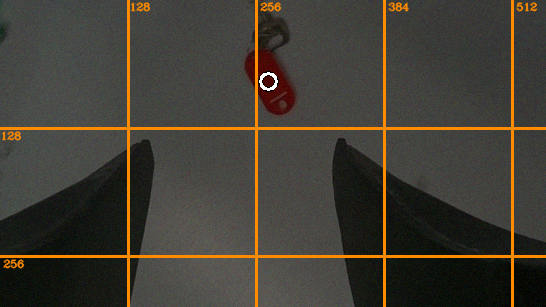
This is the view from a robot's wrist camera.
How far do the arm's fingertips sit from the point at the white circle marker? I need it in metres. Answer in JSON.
{"result_m": 0.161}

